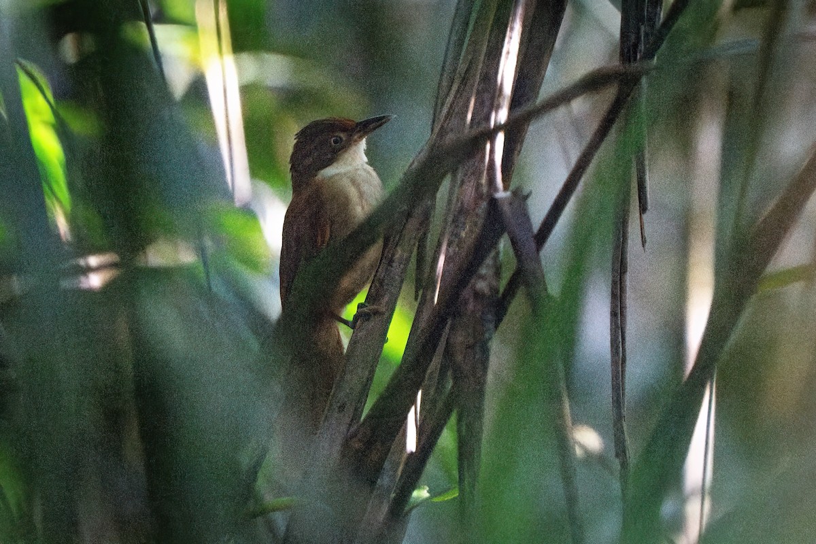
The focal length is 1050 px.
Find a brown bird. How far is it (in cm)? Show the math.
Position in the image: (326, 223)
Endpoints: (314, 426), (336, 117)
Apparent size = √((336 − 314)² + (426 − 117)²) = 310 px
Actual size ≈ 15.5 cm
Depth = focal length × actual size ÷ apparent size = 1050 × 15.5 ÷ 310 = 52.5 cm
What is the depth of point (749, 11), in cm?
45.8
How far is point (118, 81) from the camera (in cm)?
46.5
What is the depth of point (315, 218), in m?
0.54
